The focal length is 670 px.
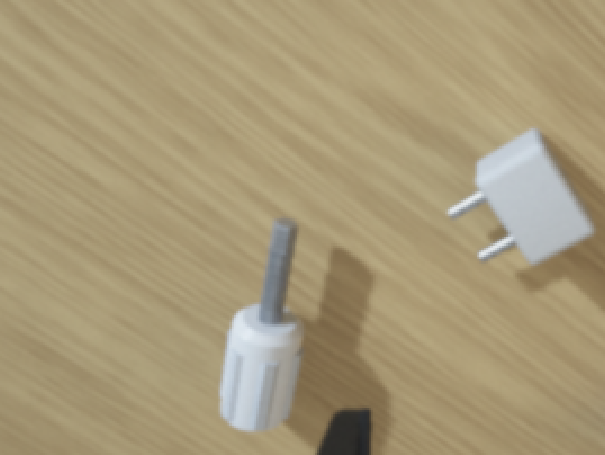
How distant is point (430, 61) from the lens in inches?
8.35

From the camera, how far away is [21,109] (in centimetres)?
25.6

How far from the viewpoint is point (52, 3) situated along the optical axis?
23.6 cm

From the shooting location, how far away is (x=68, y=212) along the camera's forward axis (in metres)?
0.270

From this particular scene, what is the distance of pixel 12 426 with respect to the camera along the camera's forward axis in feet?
1.075

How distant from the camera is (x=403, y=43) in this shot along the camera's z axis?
21.2cm

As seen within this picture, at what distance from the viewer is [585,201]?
8.57 inches

